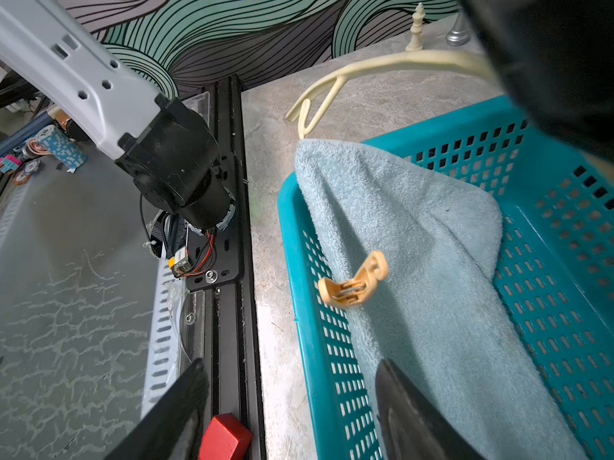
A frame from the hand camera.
To line the gripper up with the blue towel at pixel x=432, y=321, it needs to move 12.1cm right.
Only counting the approach direction, the blue towel at pixel x=432, y=321 is forward of the fingertip plane by 10.1cm.
The distance from the camera to the basket at pixel x=570, y=283 is 22.3cm.
